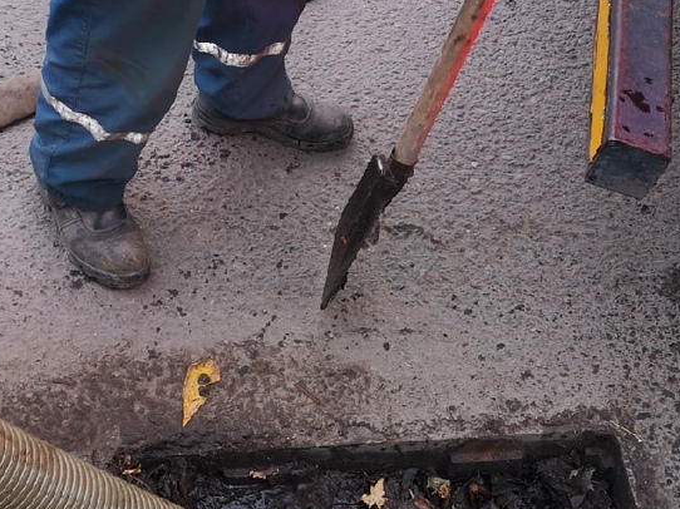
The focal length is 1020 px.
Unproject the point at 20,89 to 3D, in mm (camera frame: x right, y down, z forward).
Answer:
(-851, -441, 2798)

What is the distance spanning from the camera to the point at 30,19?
9.99 feet

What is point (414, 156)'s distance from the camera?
2140 mm

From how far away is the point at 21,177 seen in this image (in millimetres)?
2675

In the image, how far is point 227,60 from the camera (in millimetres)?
2571

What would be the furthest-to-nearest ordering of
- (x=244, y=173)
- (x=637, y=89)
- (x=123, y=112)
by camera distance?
(x=244, y=173)
(x=123, y=112)
(x=637, y=89)

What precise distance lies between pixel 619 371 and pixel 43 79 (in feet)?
4.82

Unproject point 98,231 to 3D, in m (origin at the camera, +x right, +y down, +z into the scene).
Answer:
(-0.57, -0.05, 2.46)

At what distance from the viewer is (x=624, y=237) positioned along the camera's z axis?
2670 millimetres

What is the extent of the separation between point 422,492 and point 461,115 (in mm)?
1146

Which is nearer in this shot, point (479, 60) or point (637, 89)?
point (637, 89)

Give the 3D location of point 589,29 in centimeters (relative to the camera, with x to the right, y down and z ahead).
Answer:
(79, -71, 321)

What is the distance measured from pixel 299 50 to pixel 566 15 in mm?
868

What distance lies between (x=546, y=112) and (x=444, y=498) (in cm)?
123

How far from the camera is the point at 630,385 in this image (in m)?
2.37

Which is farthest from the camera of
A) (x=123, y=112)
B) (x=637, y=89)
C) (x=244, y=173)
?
(x=244, y=173)

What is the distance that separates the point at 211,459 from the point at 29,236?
76 cm

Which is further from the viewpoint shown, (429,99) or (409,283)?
(409,283)

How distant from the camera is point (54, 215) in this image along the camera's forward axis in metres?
2.55

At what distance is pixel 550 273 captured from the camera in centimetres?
257

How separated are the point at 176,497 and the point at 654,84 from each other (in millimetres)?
1276

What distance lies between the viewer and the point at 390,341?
94.7 inches

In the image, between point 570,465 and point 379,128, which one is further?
point 379,128
